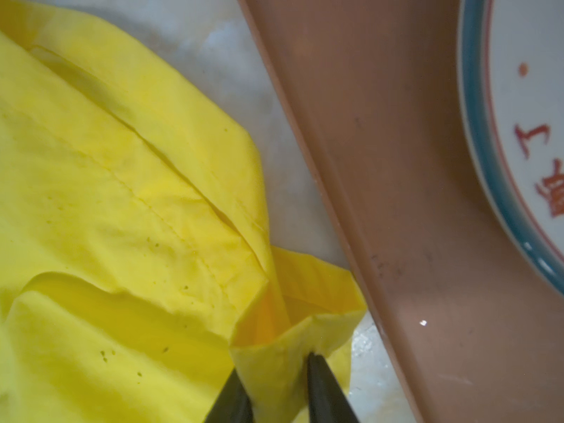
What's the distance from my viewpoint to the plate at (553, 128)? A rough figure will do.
8 centimeters
